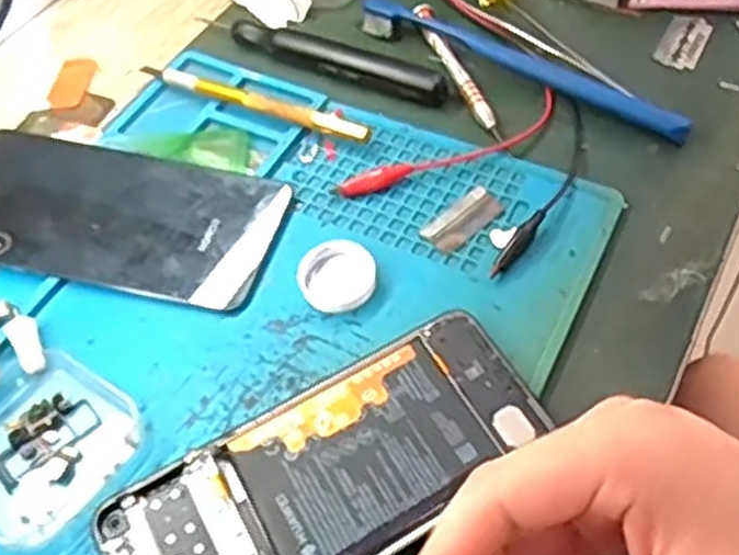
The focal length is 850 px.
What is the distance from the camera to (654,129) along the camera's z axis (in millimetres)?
393

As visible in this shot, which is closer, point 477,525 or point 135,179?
point 477,525

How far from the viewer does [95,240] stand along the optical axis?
39.1 cm

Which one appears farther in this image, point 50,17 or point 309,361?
point 50,17

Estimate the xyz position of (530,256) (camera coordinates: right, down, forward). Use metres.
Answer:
(0.070, -0.009, 0.366)

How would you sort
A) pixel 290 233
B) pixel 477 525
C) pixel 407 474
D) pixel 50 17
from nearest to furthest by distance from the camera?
pixel 477 525 < pixel 407 474 < pixel 290 233 < pixel 50 17

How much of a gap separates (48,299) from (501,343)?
191 mm

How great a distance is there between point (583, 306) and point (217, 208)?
0.170m

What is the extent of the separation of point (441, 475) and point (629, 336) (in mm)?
98

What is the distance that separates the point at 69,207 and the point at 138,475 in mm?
137

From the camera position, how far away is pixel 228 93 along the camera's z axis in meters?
0.428

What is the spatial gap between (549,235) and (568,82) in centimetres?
9.0

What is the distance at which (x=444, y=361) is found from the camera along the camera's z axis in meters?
0.333

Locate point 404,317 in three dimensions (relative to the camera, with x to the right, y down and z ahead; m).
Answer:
(0.015, 0.017, 0.356)

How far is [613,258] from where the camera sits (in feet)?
1.183

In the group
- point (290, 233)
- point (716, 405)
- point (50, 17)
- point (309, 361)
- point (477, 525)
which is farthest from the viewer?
point (716, 405)

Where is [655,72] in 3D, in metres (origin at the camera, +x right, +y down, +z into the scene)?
(0.149, -0.107, 0.427)

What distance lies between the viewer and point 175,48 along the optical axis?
48.1 centimetres

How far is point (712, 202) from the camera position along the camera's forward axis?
1.223 feet

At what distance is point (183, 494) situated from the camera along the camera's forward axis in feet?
1.051

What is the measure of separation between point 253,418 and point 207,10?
26.7cm

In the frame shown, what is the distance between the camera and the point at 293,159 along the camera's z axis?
41.4cm

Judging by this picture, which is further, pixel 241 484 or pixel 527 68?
pixel 527 68
